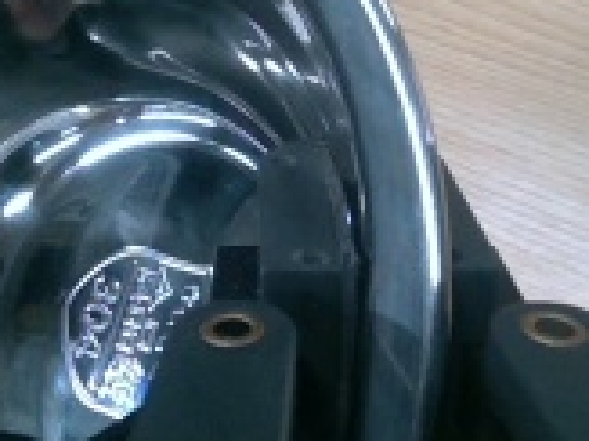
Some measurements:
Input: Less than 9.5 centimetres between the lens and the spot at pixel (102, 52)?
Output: Nope.
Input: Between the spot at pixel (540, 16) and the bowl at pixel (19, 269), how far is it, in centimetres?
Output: Best guess: 15.1 centimetres.
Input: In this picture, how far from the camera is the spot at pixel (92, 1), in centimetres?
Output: The spot at pixel (92, 1) sits about 16.4 centimetres away.
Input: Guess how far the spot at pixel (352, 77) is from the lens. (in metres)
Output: Looks like 0.086 metres.
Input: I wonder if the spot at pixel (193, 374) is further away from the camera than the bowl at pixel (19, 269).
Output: Nope.
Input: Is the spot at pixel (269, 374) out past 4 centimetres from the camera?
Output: Yep.
